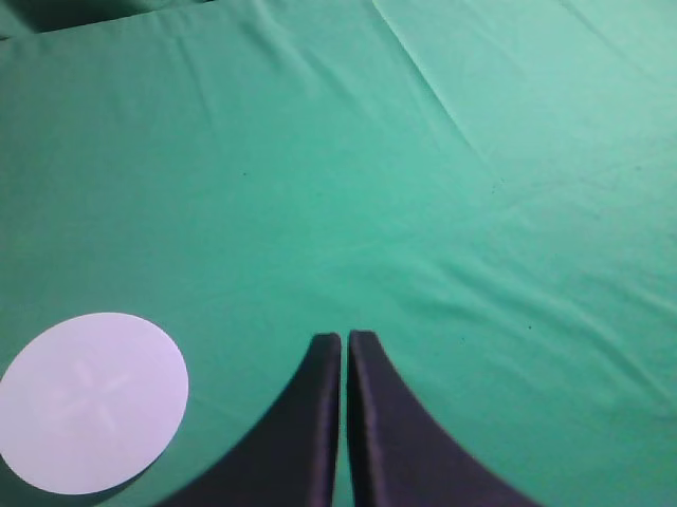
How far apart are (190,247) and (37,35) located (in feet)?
1.073

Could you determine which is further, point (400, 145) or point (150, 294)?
point (400, 145)

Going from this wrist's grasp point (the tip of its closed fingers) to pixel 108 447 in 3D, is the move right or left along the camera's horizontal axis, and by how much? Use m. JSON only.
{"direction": "left", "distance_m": 0.149}

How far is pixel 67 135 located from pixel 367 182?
0.918 feet

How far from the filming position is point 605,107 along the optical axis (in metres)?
0.531

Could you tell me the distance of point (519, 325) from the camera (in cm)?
39.8

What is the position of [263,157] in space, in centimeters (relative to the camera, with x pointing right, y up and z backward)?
(-6.9, 7.2, -47.9)

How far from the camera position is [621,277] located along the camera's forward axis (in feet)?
1.393

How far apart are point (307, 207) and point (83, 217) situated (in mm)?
186

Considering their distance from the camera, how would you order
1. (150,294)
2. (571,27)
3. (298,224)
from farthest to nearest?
1. (571,27)
2. (298,224)
3. (150,294)

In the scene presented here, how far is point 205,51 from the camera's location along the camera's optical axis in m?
0.555

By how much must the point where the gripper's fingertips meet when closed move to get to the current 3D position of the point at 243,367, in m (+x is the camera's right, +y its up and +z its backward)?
(-0.070, -0.062, -0.253)

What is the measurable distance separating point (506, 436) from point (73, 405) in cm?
28.9

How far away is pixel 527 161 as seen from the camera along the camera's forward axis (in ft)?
1.603

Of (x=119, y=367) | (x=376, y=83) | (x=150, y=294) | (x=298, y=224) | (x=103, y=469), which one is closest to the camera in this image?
(x=103, y=469)

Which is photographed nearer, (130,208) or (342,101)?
(130,208)

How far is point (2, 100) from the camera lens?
503mm

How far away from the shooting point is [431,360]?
381mm

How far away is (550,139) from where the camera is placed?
1.653ft

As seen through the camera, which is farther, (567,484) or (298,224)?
(298,224)

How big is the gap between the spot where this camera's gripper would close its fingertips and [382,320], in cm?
28.0

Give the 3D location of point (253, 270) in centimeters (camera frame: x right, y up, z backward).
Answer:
(-6.8, -2.8, -41.5)

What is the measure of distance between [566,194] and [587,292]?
0.097m

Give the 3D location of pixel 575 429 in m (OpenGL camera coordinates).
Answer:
(0.162, -0.132, -0.359)

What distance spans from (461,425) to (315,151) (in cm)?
26.6

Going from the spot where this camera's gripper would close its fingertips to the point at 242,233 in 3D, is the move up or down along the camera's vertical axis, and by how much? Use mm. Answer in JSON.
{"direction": "up", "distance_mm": 33}

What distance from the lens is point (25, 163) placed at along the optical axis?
18.24 inches
